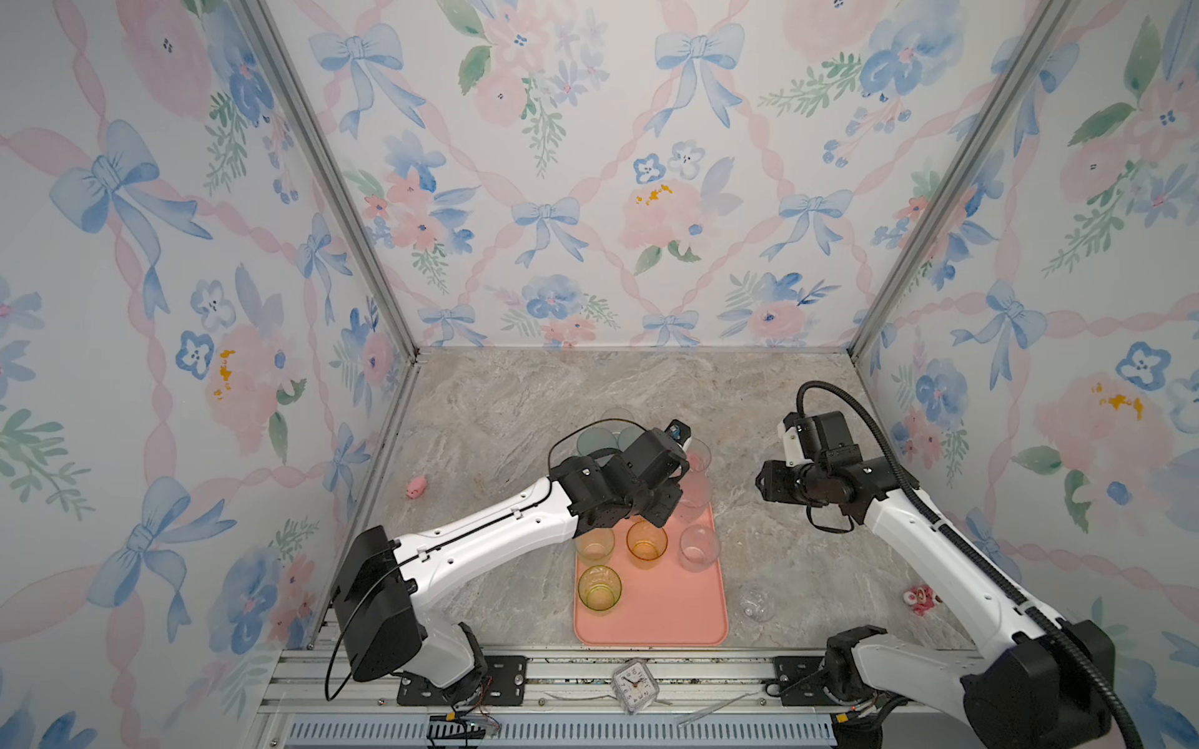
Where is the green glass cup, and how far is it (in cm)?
(600, 588), 84.6 cm
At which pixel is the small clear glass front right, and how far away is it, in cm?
(758, 605), 82.4 cm
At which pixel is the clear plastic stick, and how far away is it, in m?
(705, 712), 0.732 m
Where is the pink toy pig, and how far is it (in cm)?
(414, 489), 95.6 cm
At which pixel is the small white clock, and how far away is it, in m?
(634, 683), 0.738 m
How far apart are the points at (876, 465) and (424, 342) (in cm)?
110.8
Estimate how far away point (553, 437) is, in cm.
107.7
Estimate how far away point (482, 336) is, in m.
1.258
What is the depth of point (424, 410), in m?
1.119
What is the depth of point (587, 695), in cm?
74.7
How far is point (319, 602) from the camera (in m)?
0.882
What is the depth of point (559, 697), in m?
0.742
